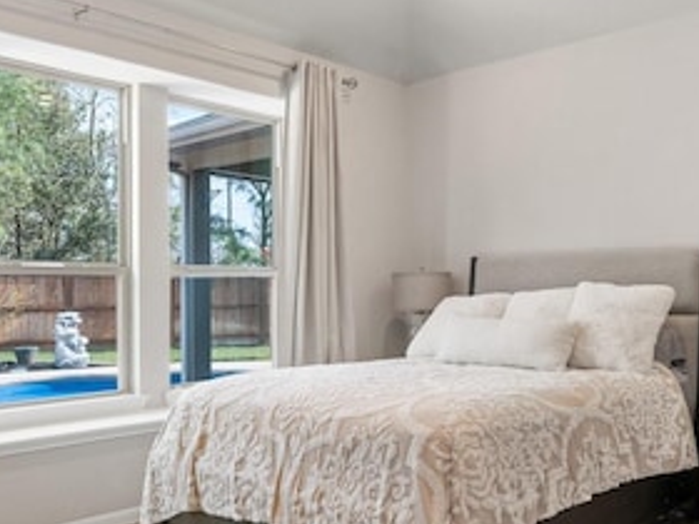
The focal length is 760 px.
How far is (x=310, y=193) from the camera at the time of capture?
4.52 meters

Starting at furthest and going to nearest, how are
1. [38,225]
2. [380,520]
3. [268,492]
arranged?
[38,225], [268,492], [380,520]

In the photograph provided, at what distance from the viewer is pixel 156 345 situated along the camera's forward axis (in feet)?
14.3

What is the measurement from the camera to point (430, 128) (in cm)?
520

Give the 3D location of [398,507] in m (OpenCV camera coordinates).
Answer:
(0.15, 0.72, 2.17)

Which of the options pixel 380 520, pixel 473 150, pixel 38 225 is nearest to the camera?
pixel 380 520

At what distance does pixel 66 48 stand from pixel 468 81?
7.92 ft

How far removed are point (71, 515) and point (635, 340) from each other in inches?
109

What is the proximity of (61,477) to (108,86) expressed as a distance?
2.06 metres

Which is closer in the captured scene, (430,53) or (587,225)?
(587,225)

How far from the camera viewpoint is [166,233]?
441 cm

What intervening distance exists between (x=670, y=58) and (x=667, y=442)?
2087 millimetres

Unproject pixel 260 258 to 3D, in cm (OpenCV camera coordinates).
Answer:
(-53, -1, 490)

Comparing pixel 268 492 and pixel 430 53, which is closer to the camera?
pixel 268 492

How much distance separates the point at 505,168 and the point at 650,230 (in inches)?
42.0

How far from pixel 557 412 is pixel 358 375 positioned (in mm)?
903

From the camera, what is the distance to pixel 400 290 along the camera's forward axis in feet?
15.7

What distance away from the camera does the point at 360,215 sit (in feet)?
16.4

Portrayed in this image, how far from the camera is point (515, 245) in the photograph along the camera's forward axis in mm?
4631

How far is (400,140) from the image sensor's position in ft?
17.3

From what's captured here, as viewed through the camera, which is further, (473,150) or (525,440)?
(473,150)

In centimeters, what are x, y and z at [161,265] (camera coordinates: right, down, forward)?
(-101, 3, 440)

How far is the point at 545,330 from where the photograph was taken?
335cm
